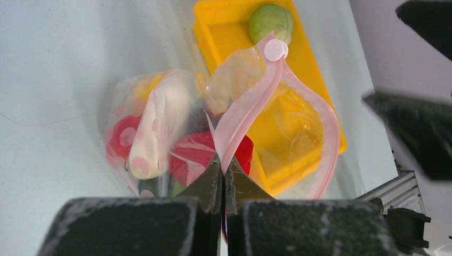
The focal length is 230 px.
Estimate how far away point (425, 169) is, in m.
0.161
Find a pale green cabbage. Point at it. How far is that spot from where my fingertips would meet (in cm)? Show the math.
Where the fingertips would meet: pixel (225, 157), depth ~ 14.9 cm
Pale green cabbage: pixel (270, 20), depth ~ 45.1 cm
Ahead = object depth - fingertip depth = 45.1 - 14.9 = 30.2 cm
Right of the fingertips ~ 8.6 cm
Down from the fingertips ~ -23.2 cm
Straight-line distance = sqrt(ahead**2 + right**2 + down**2) = sqrt(30.2**2 + 8.6**2 + (-23.2)**2) = 39.0 cm
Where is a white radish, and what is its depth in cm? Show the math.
Position in the image: (160, 125)
Edge pixels: (142, 179), (184, 70)
Apparent size = sqrt((184 - 142)**2 + (179 - 70)**2) = 117 px
Actual size ~ 14.3 cm
Depth = focal length * actual size / apparent size = 230 * 14.3 / 117 = 28.1 cm
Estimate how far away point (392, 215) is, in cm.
48.7
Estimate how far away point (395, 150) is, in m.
0.747
